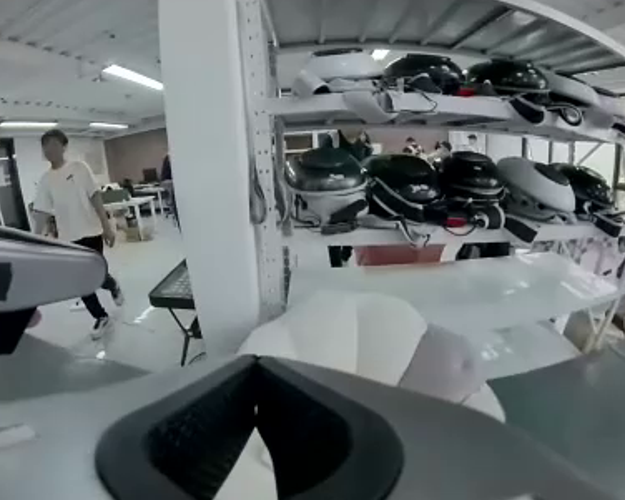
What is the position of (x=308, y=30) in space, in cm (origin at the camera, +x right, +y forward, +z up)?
(2.4, 90.6, 97.1)

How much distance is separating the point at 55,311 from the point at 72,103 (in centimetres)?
417.6

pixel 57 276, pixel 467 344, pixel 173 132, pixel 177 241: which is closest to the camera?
pixel 57 276

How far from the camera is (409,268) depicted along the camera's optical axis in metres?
1.45

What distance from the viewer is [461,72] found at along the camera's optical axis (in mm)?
749

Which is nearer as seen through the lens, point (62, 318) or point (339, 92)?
point (339, 92)

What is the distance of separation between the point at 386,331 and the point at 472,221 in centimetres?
46.1

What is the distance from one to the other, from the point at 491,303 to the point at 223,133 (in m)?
1.28

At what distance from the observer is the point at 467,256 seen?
1717 mm

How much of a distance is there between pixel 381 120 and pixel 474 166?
510mm

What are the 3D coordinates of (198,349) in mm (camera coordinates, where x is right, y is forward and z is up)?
(-675, 1379, -624)

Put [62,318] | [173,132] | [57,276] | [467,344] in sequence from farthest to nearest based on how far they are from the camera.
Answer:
[62,318] > [467,344] > [173,132] > [57,276]

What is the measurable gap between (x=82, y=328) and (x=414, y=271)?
2.64 metres

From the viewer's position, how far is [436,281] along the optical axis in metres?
1.28

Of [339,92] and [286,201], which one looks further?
[286,201]

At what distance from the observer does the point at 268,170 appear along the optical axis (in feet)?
2.37

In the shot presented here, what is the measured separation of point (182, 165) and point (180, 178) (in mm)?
39

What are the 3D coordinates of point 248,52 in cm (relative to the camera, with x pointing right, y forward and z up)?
(-16.2, 59.1, 57.4)

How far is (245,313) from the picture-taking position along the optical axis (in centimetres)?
79.1

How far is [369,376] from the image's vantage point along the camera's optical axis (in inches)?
29.81

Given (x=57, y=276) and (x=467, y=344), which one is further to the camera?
(x=467, y=344)

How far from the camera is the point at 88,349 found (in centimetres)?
139.7

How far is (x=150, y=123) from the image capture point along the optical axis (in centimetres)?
427.5
